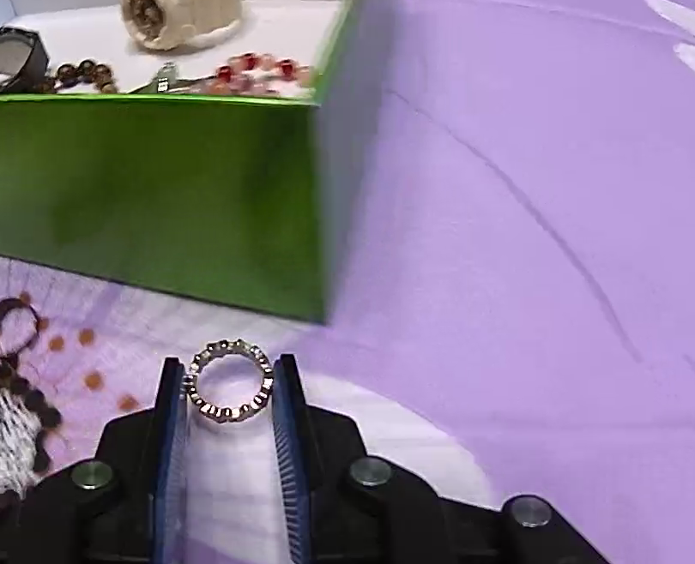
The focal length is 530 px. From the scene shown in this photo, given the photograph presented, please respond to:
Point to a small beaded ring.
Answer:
(228,381)

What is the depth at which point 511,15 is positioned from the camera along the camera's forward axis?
0.264 metres

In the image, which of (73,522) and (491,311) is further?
(491,311)

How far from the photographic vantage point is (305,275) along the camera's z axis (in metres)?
0.133

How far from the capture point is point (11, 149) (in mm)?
112

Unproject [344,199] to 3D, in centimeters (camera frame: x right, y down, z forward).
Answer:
(-0.1, -2.2, 13.9)

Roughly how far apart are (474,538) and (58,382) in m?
0.124

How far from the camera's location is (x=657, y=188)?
7.27 inches

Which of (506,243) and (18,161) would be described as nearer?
(18,161)

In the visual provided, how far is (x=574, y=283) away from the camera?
160mm

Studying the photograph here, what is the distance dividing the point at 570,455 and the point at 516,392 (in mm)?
24

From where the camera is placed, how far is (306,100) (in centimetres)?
9.1

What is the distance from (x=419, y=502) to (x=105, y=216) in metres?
0.106

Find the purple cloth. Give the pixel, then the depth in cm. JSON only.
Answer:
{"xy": [584, 283], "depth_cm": 15.9}

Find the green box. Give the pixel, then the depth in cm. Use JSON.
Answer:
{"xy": [104, 189], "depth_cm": 11.9}

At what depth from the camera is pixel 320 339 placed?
0.149m

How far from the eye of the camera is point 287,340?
14.8cm

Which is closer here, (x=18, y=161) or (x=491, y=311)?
(x=18, y=161)

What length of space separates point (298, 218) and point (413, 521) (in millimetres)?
70

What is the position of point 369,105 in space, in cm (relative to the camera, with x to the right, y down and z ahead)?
(0.8, -5.6, 16.4)
